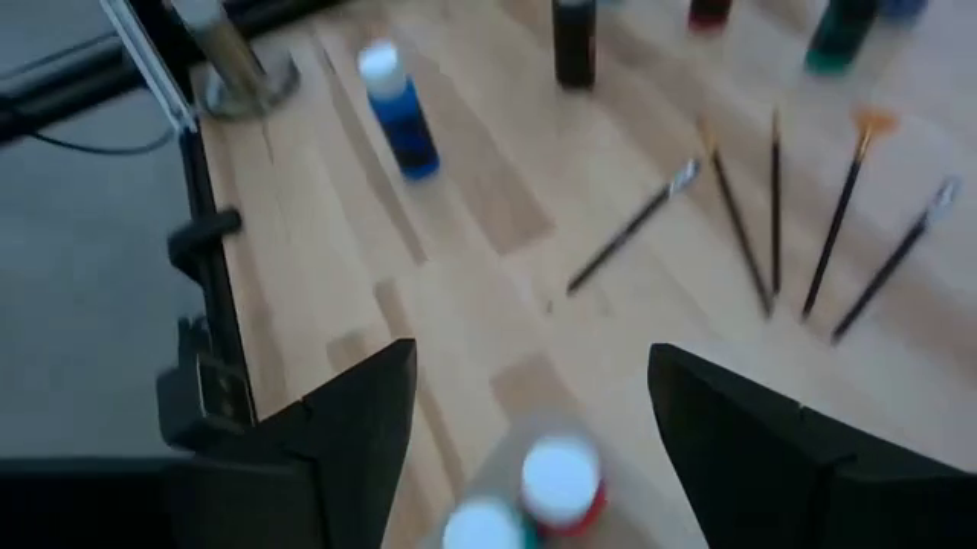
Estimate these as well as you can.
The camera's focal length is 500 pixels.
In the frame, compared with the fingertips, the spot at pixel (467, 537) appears lower.
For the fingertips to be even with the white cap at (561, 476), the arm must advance 43 millimeters.
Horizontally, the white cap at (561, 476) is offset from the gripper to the right.
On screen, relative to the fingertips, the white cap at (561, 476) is lower.
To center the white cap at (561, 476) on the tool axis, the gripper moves 14 millimeters to the right and 71 millimeters down.
